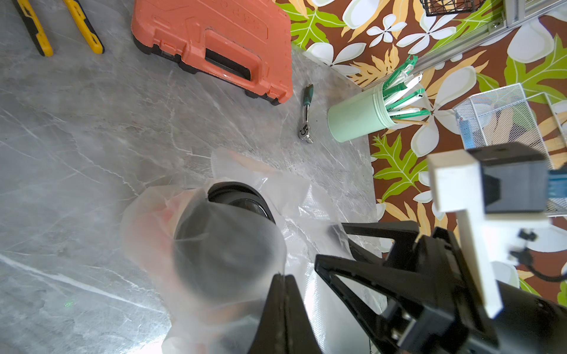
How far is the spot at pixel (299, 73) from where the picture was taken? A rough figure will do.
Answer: 52 centimetres or so.
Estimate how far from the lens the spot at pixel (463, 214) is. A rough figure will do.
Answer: Close to 12 centimetres.
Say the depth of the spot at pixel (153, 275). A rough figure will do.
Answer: The spot at pixel (153, 275) sits about 26 centimetres away.
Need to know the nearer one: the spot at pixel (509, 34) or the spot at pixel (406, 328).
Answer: The spot at pixel (406, 328) is in front.
